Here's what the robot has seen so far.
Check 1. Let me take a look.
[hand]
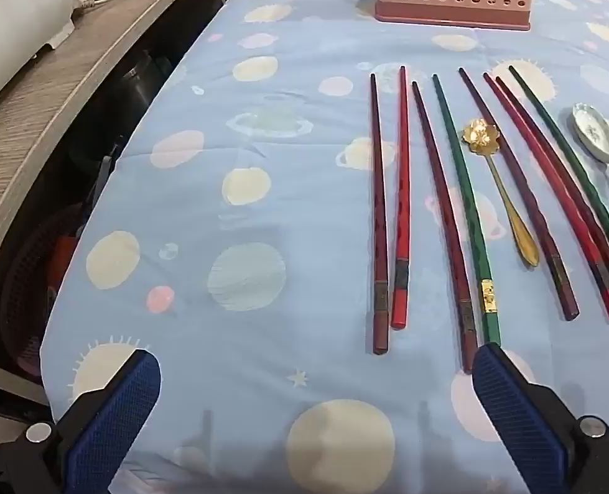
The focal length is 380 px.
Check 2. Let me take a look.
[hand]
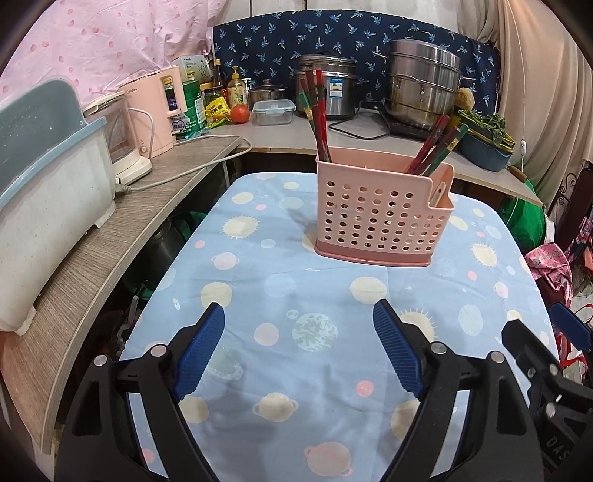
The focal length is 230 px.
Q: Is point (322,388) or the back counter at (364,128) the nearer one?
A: point (322,388)
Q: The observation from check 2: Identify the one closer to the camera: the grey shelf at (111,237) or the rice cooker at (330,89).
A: grey shelf
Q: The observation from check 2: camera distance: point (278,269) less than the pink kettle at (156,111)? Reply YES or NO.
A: YES
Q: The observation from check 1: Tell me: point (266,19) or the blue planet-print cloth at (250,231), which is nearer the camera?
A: blue planet-print cloth at (250,231)
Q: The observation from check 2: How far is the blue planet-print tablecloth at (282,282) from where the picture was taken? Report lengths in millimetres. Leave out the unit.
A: 303
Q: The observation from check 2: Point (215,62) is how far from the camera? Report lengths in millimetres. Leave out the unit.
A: 745
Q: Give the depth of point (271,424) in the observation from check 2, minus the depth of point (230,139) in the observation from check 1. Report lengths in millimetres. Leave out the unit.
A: -122
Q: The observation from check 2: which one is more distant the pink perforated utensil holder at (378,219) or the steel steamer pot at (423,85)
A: steel steamer pot
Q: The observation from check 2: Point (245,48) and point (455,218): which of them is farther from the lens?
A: point (245,48)
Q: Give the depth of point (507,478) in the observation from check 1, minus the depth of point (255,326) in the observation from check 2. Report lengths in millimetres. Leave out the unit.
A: -113
